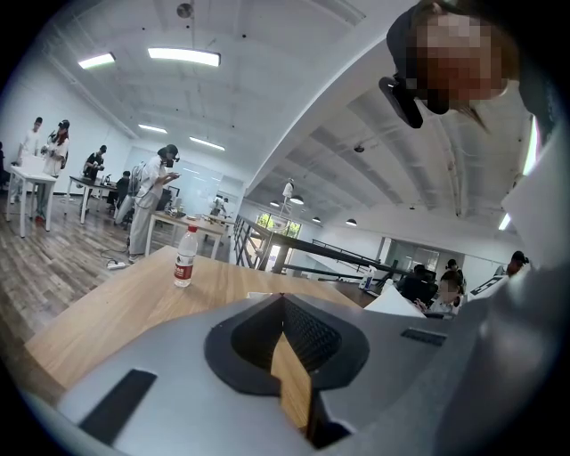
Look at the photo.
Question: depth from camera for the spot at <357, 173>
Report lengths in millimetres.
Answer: approx. 3909 mm

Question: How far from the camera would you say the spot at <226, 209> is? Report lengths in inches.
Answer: approx. 196.0 in

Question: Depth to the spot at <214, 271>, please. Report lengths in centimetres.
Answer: approx. 62.1 cm

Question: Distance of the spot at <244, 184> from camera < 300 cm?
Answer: no

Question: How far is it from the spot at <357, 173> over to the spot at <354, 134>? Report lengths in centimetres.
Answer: approx. 165.4 cm

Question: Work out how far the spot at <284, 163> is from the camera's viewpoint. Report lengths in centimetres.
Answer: approx. 468.4 cm

